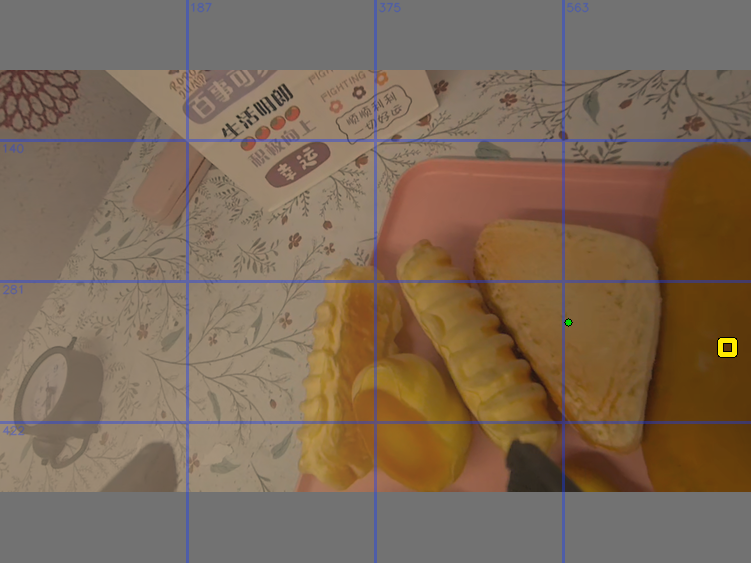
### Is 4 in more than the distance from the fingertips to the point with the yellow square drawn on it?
no

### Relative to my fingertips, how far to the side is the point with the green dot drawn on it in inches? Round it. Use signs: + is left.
-5

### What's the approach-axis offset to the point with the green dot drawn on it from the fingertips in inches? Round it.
5

